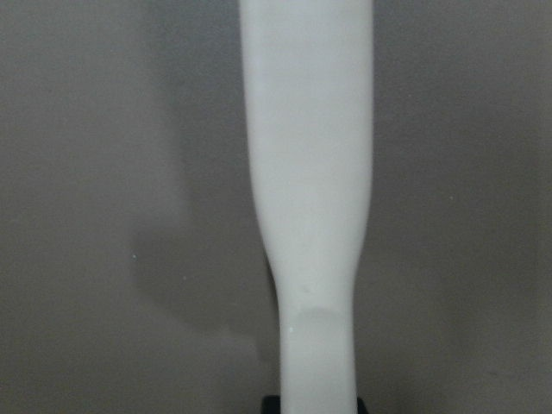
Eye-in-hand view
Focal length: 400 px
distance from camera to pixel x=342, y=93 in centimeters? Return JSON.
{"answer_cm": 12.1}
Where along the depth axis is pixel x=539, y=268, counting from the camera in centimeters? Return JSON.
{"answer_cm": 18.2}
How far does pixel x=62, y=350 lie from the point of view of this shot in centimeters? Return JSON.
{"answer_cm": 19.6}
In three-dimensional space, how far apart are pixel x=341, y=84 and pixel x=247, y=293 in centimeters? Return JSON.
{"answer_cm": 10.9}
How far does pixel x=341, y=84 lie from the point of view of this shot in centimeters? Return JSON.
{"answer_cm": 12.1}
What distance separates pixel x=247, y=293 from the camera in centimeters? Return JSON.
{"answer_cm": 18.8}
Depth to pixel x=160, y=287, please. Report lengths in centimeters. Return JSON.
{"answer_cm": 19.0}
